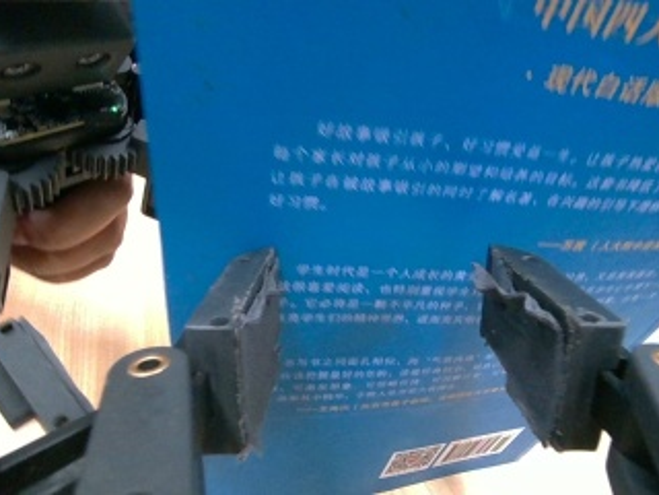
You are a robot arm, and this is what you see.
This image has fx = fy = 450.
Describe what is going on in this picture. A blue book cover printed with Chinese text fills most of the view, with the dark jaws of a gripper in front of it. On the left, a hand is next to another piece of dark mechanical equipment with gears. A pale wood-toned surface shows behind and below.
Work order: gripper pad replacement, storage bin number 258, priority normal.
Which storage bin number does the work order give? The work order gives storage bin number 258.
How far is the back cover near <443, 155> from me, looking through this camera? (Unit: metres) 0.096 meters
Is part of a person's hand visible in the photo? Yes, part of a hand can be seen on the left side.
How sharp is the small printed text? Rather blurry and hard to read.
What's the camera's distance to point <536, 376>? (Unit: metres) 0.076 meters
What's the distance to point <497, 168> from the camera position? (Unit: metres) 0.100 meters
